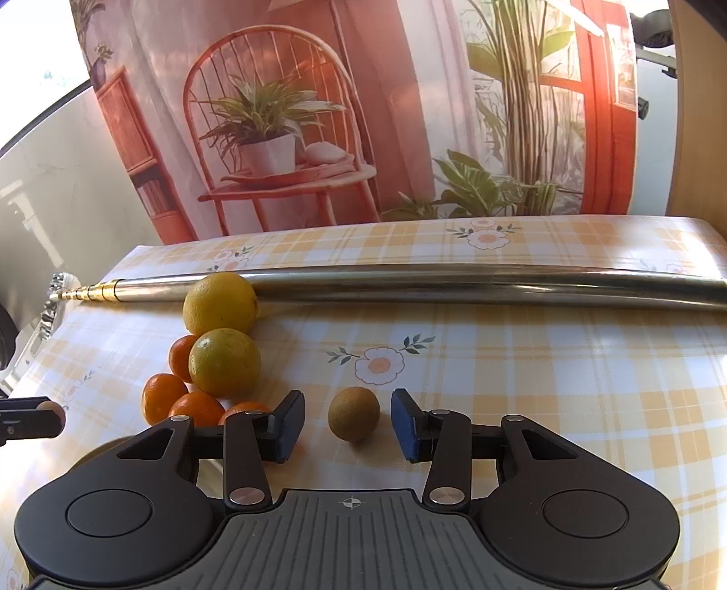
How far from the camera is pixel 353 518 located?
0.050m

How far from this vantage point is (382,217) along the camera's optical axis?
26.50 inches

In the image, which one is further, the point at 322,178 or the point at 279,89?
the point at 322,178

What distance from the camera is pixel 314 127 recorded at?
572 mm

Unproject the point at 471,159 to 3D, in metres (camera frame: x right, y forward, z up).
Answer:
(0.214, 0.521, 0.276)

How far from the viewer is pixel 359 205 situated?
0.670 metres

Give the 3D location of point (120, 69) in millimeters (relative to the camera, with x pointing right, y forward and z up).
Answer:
(-576, 531, 626)

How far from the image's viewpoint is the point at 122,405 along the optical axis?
0.770ft

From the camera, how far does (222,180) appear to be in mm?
726

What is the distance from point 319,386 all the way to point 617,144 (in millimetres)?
592

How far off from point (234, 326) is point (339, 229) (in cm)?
18.7

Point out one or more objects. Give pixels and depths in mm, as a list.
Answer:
- plaid worktop (545, 363): 175 mm

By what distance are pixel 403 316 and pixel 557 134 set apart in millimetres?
457

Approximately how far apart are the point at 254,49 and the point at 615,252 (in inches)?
25.72

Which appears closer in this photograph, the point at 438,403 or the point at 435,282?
the point at 438,403

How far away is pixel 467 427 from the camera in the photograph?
0.285ft

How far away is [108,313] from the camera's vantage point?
36.4 centimetres
